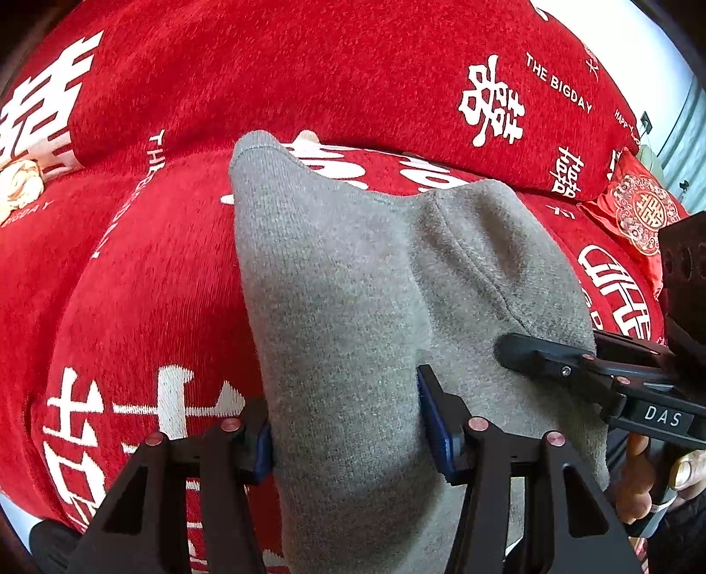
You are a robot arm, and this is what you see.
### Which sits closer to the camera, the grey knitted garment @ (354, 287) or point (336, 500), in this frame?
point (336, 500)

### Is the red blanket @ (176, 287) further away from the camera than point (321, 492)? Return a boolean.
true

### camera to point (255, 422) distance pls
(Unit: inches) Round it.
about 3 inches

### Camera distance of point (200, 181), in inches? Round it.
about 11 inches

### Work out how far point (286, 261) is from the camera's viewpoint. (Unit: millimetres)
about 103 millimetres

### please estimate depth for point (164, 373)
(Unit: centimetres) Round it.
about 13 centimetres

